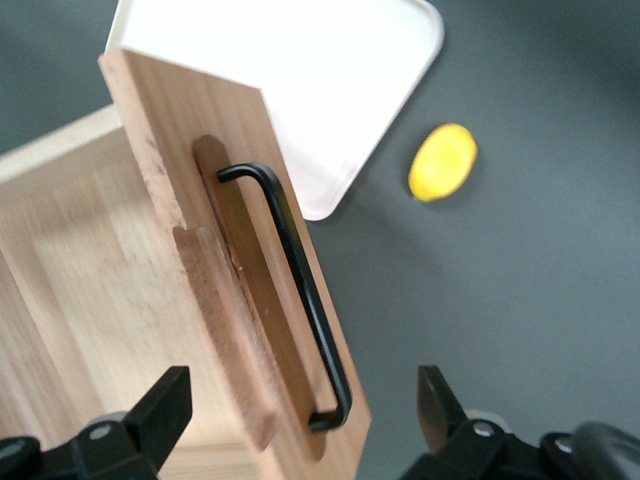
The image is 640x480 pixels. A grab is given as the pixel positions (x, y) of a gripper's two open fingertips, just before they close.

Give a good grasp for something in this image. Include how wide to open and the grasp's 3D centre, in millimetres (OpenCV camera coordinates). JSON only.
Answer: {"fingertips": [[408, 153], [477, 175]], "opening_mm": 76, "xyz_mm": [126, -82, 412]}

